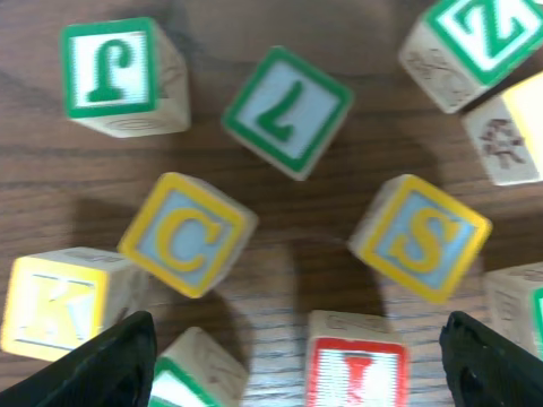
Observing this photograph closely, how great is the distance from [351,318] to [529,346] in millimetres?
56

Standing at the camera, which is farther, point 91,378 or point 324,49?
point 324,49

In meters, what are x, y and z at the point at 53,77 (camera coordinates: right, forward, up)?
(-0.087, 0.153, 0.051)

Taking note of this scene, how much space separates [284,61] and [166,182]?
0.169 ft

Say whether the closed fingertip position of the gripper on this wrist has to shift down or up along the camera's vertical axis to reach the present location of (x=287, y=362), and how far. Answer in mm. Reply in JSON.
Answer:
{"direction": "down", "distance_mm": 27}

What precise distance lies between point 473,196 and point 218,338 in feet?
0.366

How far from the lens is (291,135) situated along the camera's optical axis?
112mm

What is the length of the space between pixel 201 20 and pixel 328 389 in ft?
0.462

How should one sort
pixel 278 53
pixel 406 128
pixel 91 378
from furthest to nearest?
pixel 406 128 > pixel 278 53 > pixel 91 378

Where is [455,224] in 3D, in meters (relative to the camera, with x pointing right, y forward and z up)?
(0.055, 0.106, -0.006)

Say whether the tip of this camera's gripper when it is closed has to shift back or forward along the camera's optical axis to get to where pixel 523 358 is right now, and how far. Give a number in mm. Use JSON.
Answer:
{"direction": "back", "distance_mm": 30}

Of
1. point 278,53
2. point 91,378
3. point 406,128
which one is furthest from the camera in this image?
point 406,128

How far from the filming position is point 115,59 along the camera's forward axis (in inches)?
4.63

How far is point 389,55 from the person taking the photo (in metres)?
0.139

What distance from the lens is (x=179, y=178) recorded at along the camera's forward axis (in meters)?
0.114

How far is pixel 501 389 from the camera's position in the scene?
6.7 cm

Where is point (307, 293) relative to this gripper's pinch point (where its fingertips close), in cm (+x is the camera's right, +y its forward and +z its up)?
(0.8, 4.5, 0.0)

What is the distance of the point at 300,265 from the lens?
0.460 ft

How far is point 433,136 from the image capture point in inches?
5.37

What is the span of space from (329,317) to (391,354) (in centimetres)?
2.7

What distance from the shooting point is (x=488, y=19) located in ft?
0.349

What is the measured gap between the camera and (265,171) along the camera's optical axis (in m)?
0.143

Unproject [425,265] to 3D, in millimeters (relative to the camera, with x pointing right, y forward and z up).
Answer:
(46, 107, -18)

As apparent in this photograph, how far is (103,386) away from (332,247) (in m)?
0.088

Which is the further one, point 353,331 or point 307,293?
point 307,293

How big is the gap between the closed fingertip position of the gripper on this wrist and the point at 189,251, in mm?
40
